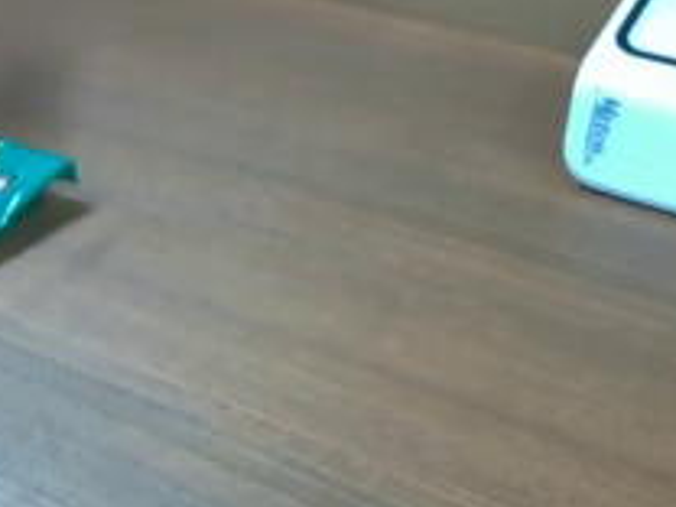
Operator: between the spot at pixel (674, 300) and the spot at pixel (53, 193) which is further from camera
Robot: the spot at pixel (53, 193)
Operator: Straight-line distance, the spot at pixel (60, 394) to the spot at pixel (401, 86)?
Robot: 0.30 m
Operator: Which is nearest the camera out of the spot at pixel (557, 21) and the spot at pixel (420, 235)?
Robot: the spot at pixel (420, 235)
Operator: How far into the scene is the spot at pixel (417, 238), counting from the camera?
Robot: 0.47 m
